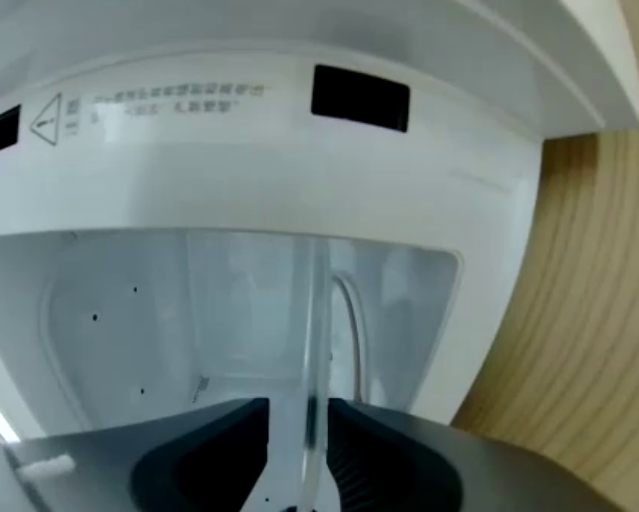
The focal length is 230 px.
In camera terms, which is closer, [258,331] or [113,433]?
[113,433]

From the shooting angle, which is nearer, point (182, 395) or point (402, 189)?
point (402, 189)

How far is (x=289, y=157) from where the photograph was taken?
5.0cm

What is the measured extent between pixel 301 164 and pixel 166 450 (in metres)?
0.079

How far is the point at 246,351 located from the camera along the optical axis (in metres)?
0.303

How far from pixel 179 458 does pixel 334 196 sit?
75 mm

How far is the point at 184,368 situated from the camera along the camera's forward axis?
234 millimetres

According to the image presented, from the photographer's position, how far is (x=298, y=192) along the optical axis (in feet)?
0.170

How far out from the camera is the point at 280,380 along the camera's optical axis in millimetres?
312

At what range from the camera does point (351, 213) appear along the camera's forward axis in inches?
2.14

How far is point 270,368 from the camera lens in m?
0.312

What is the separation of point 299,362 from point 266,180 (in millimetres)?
314

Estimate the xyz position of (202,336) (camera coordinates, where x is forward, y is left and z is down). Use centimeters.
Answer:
(28.9, 16.7, 11.2)

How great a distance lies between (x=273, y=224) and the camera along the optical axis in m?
0.052

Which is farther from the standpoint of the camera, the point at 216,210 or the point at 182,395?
the point at 182,395

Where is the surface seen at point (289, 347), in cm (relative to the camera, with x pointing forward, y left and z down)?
(30.5, 4.2, 12.9)
